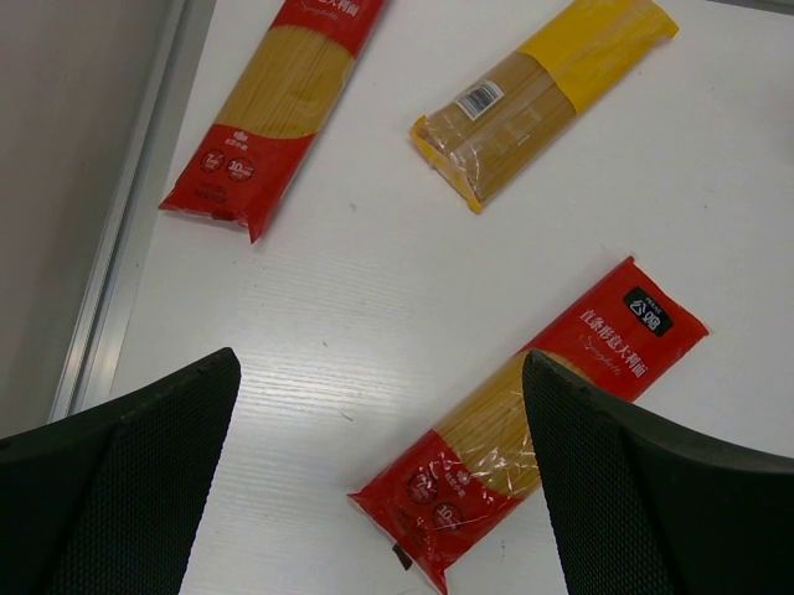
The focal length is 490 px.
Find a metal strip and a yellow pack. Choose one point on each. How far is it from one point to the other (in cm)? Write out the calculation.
Metal strip: at (123, 248), depth: about 39.7 cm
Yellow pack: at (547, 93), depth: about 41.0 cm
Gap across the image: about 37.7 cm
Depth gap = 41.0 - 39.7 = 1.3 cm
Distance = sqrt(gap across the image^2 + depth gap^2) = sqrt(37.7^2 + 1.3^2) = 37.7 cm
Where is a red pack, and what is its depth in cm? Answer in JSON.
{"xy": [494, 428], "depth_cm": 34.4}
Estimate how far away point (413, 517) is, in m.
0.32
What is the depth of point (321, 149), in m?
0.41
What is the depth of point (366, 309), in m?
0.38
